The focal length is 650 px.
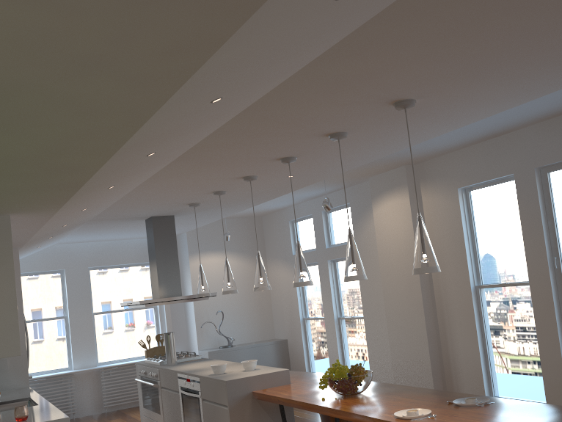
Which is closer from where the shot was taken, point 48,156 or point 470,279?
point 48,156

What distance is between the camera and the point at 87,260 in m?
9.76

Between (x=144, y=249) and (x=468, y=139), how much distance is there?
5.79 m

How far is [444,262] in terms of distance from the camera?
6762 mm

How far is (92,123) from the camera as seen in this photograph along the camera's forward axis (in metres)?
2.56

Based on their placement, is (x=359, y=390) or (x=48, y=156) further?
(x=359, y=390)

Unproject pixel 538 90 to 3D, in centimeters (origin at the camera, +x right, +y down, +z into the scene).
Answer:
(151, -71, 383)

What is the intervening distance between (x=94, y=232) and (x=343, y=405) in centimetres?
513

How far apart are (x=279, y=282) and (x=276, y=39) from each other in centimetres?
816

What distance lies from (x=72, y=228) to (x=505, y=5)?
593cm

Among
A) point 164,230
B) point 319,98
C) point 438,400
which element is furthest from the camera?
point 164,230

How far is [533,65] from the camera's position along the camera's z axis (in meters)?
3.33

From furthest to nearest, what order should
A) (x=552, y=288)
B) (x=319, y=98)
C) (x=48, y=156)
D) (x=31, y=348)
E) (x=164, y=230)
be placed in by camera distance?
(x=31, y=348) → (x=164, y=230) → (x=552, y=288) → (x=319, y=98) → (x=48, y=156)

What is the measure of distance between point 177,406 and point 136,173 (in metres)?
3.08

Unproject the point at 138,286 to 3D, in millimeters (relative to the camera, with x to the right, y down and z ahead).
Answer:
(-2234, 1184, 10175)

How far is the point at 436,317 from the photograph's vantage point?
22.7 ft

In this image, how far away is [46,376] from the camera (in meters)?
9.06

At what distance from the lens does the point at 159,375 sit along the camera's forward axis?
7.03 meters

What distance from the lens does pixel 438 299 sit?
6875 mm

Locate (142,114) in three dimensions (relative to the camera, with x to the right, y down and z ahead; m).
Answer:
(-0.53, -0.37, 2.50)

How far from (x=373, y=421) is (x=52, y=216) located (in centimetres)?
276

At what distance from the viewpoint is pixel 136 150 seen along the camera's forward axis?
10.8 ft

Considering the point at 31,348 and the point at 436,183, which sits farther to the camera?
the point at 31,348
